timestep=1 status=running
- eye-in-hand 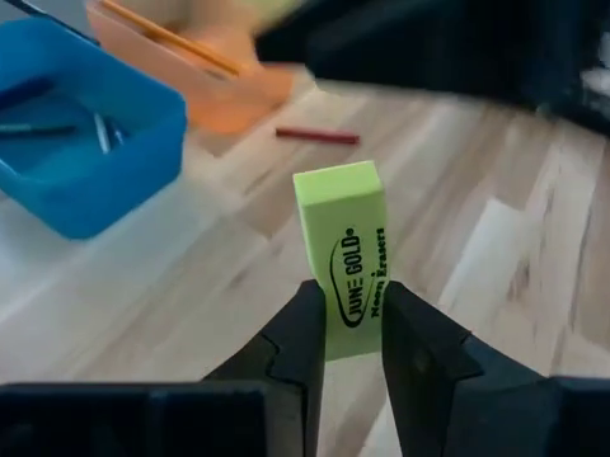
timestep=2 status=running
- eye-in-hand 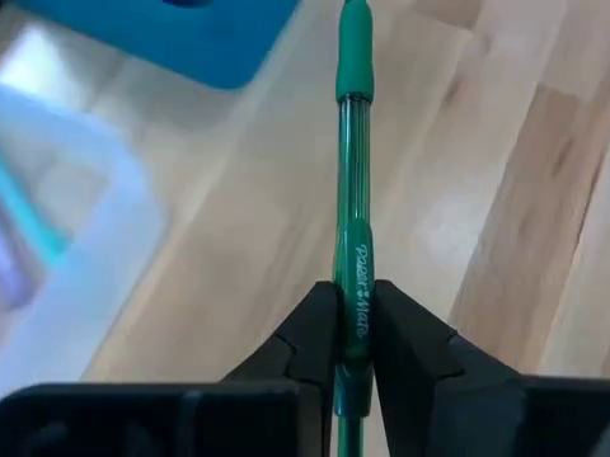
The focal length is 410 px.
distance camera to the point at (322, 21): 241 millimeters.
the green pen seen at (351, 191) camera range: 103 millimeters.
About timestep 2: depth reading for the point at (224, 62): 208 millimeters.
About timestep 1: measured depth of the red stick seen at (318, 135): 407 millimeters.
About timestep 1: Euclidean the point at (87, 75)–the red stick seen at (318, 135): 215 millimeters.
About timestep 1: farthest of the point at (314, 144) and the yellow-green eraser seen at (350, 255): The point at (314, 144).
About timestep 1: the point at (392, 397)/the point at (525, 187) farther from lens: The point at (525, 187).
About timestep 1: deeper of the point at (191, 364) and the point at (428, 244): The point at (428, 244).
